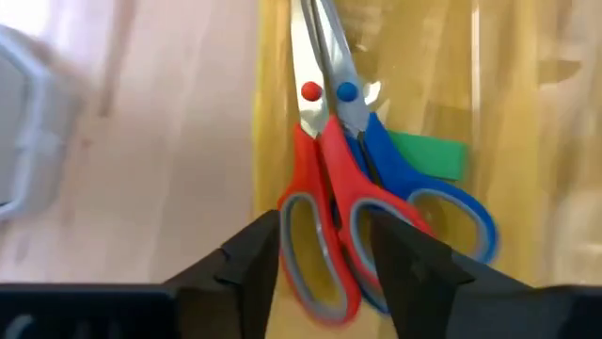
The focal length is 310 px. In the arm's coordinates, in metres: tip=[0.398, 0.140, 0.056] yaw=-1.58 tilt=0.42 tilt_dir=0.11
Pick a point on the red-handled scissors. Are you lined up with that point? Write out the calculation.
Red-handled scissors: at (320, 188)
Going straight down, the gripper lands at: (329, 220)
Offset right in the image ≈ -0.004 m
Offset up in the image ≈ 0.013 m
Image right, in the arm's axes = (cos(yaw), sin(yaw)) = (cos(-1.58), sin(-1.58)) = (-0.009, -1.000)
Image up, in the arm's axes = (-sin(yaw), cos(yaw)) = (1.000, -0.009)
Move = offset right × image right + offset up × image up = -0.004 × (-0.009, -1.000) + 0.013 × (1.000, -0.009) = (0.013, 0.004) m
New position = tip + move = (0.398, 0.140) + (0.013, 0.004) = (0.411, 0.144) m
Distance to move = √(0.013² + 0.004²) = 0.014 m
Lined up (within 0.02 m)? 0.014 < 0.02, so yes
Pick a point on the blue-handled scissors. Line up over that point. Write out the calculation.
Blue-handled scissors: at (395, 165)
Going straight down, the gripper lands at: (329, 220)
Offset right in the image ≈ 0.029 m
Offset up in the image ≈ 0.023 m
Image right, in the arm's axes = (cos(yaw), sin(yaw)) = (cos(-1.58), sin(-1.58)) = (-0.009, -1.000)
Image up, in the arm's axes = (-sin(yaw), cos(yaw)) = (1.000, -0.009)
Move = offset right × image right + offset up × image up = 0.029 × (-0.009, -1.000) + 0.023 × (1.000, -0.009) = (0.023, -0.029) m
New position = tip + move = (0.398, 0.140) + (0.023, -0.029) = (0.421, 0.111) m
Distance to move = √(0.023² + (-0.029)²) = 0.037 m
Lined up already (within 0.02 m)? 0.037 ≥ 0.02, so no
